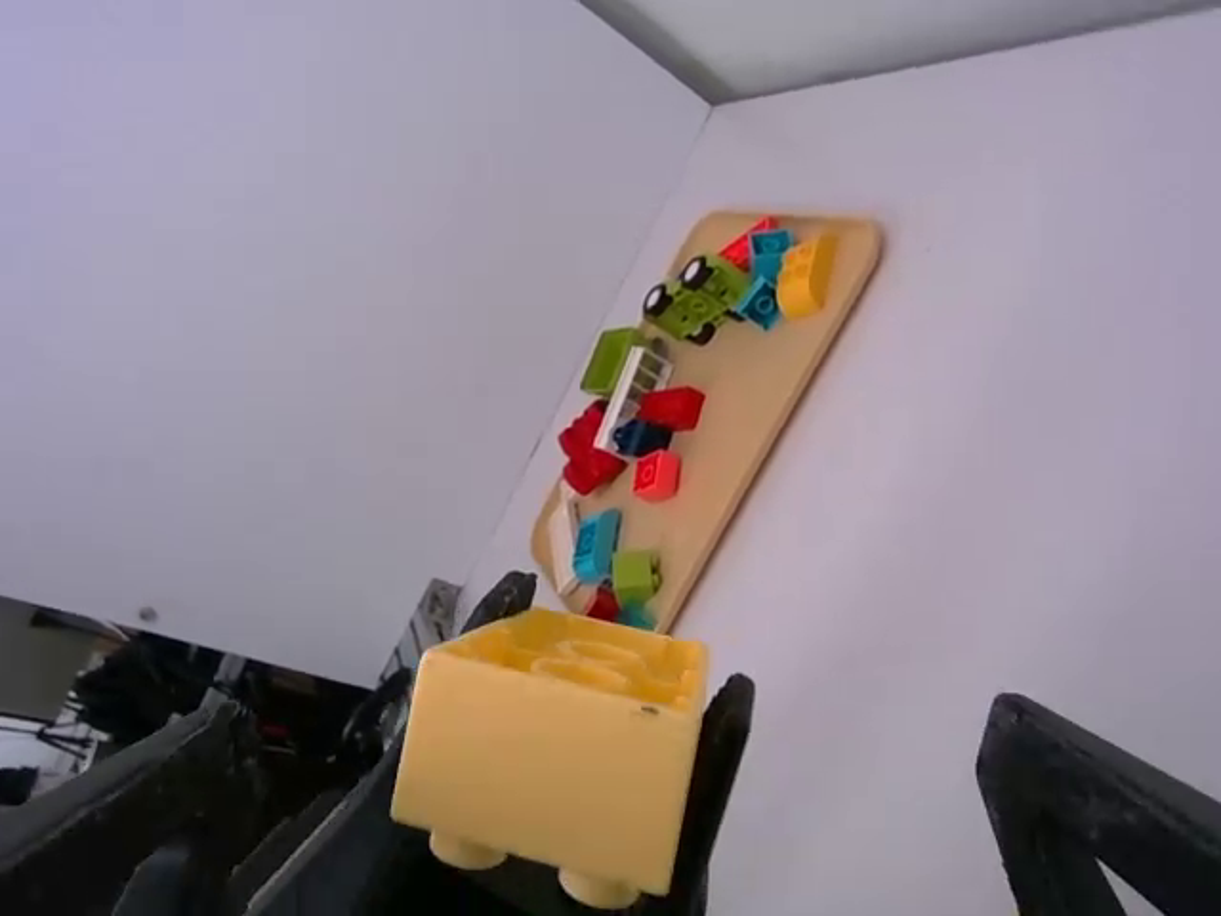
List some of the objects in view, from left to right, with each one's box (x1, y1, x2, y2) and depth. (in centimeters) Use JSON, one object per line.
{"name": "wooden tray", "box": [530, 212, 881, 632], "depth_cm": 56.5}
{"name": "red toy block", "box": [557, 401, 607, 458], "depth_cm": 70.9}
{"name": "red toy block", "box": [563, 448, 626, 496], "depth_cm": 67.8}
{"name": "blue toy block", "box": [572, 510, 622, 584], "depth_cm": 63.1}
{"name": "green toy block", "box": [580, 326, 647, 397], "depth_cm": 69.1}
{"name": "red toy block", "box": [586, 586, 620, 622], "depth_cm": 58.4}
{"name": "green toy block", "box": [610, 550, 662, 607], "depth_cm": 56.6}
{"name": "blue toy block", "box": [612, 420, 673, 458], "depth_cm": 62.4}
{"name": "blue toy block", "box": [616, 601, 656, 632], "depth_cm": 56.3}
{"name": "red toy block", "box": [633, 450, 681, 502], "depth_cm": 59.1}
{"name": "red toy block", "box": [637, 387, 706, 431], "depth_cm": 60.6}
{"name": "green toy car", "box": [643, 254, 748, 345], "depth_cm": 59.5}
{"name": "red toy block", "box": [719, 218, 778, 273], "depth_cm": 62.5}
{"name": "blue toy block", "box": [735, 277, 780, 330], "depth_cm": 56.7}
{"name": "blue toy block", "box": [748, 229, 794, 284], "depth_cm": 58.1}

